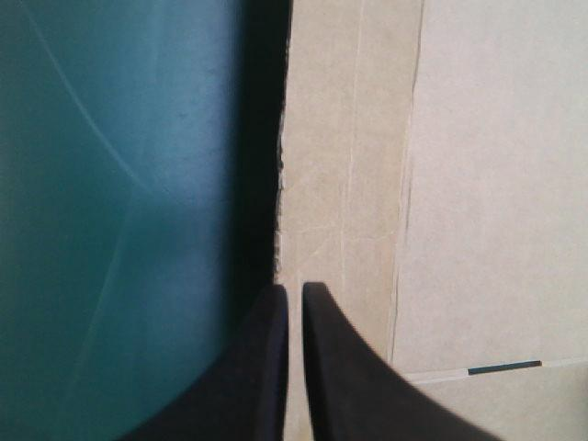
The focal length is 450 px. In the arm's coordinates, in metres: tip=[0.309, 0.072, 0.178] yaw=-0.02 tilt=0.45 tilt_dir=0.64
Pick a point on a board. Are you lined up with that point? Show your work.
Board: pixel (349, 184)
Going straight down, the gripper lands at: (216, 248)
Error right in the image ≈ 0.068 m
Error up in the image ≈ 0.027 m
Image right, in the arm's axes = (cos(yaw), sin(yaw)) = (cos(-0.02), sin(-0.02)) = (1.000, -0.020)
Image up, in the arm's axes = (-sin(yaw), cos(yaw)) = (0.020, 1.000)
Move = error right × image right + error up × image up = 0.068 × (1.000, -0.020) + 0.027 × (0.020, 1.000) = (0.069, 0.026) m
Target = tip + move = (0.309, 0.072) + (0.069, 0.026) = (0.378, 0.098) m
Distance to move = √(0.069² + 0.026²) = 0.074 m
Lined up (within 0.02 m)? 0.074 ≥ 0.02, so no
